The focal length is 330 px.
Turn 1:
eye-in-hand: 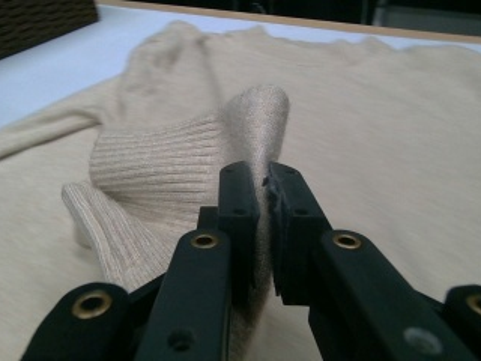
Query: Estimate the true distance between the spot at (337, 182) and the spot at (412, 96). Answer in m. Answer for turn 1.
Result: 0.138 meters
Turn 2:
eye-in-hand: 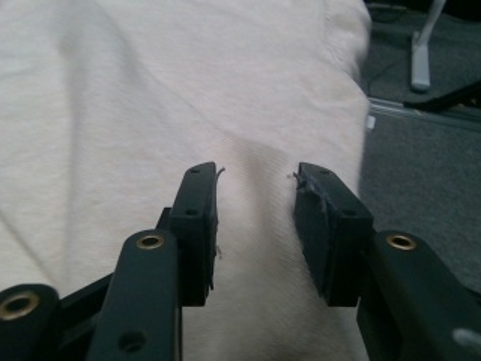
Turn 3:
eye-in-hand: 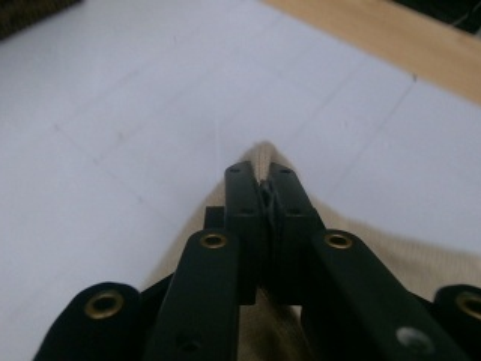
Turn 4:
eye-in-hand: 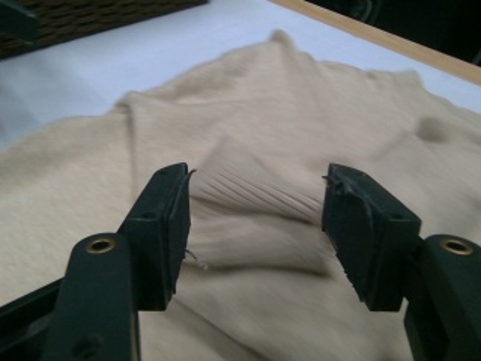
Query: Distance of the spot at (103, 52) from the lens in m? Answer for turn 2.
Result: 0.257 meters
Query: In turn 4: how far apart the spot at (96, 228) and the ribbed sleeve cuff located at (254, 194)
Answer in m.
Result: 0.098 meters
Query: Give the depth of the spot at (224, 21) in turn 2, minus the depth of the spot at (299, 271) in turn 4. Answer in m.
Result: 0.101 meters
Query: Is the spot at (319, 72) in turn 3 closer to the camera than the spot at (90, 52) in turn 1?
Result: yes
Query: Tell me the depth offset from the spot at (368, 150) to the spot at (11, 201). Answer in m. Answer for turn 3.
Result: -0.025 meters
